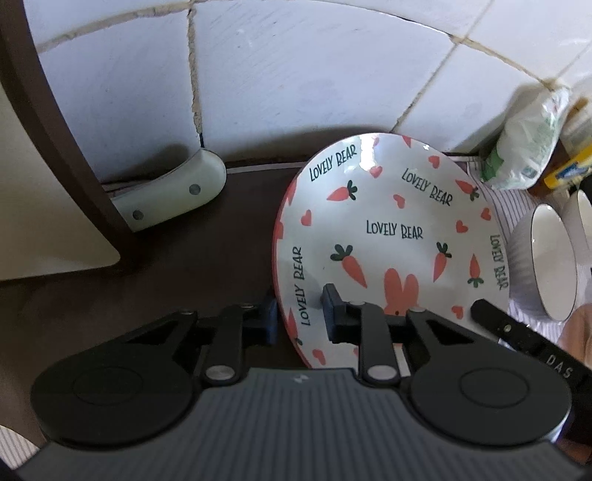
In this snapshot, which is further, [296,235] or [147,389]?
[296,235]

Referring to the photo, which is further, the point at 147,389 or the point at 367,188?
the point at 367,188

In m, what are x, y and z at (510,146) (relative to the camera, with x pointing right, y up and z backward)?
(0.242, 0.106, -0.237)

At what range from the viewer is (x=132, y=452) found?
34 mm

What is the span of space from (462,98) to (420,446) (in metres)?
0.268

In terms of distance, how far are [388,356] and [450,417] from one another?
0.028m

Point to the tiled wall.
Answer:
(296, 74)

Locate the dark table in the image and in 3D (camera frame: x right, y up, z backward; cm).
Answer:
[166, 281], at (-8.3, -2.6, -16.2)

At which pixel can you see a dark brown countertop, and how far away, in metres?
(184, 266), 0.168 metres

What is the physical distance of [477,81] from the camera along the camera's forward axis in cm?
18.0

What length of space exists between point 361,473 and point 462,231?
0.716 feet

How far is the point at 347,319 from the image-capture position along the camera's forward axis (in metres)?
0.107

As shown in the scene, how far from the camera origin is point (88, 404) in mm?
41

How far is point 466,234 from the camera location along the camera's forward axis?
20.4cm

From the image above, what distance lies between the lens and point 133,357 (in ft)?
0.202

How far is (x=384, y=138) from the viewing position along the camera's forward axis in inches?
7.68

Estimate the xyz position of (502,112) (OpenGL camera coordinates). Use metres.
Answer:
(0.221, 0.138, -0.219)

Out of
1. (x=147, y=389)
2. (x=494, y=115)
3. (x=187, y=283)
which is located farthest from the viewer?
(x=494, y=115)

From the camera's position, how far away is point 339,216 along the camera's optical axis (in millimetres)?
195

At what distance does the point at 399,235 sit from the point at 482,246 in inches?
2.99
